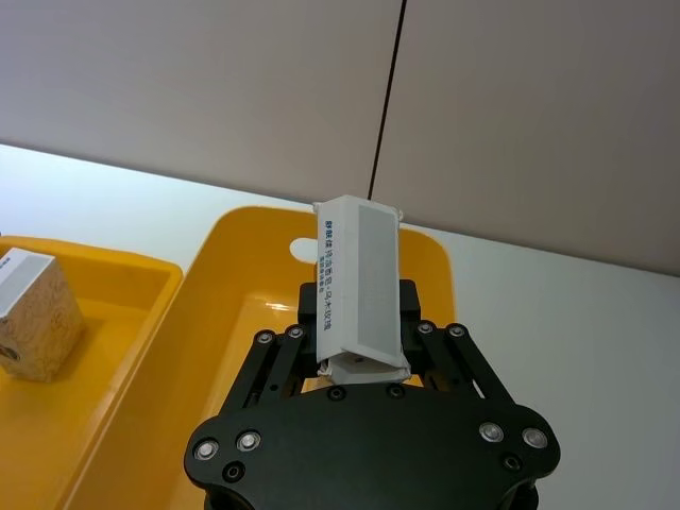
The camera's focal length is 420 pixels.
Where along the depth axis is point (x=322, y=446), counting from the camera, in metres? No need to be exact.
0.11
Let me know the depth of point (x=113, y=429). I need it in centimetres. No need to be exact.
23
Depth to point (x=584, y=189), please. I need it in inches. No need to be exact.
18
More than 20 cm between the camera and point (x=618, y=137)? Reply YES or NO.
YES
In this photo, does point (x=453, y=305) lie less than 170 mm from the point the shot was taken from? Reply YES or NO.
NO
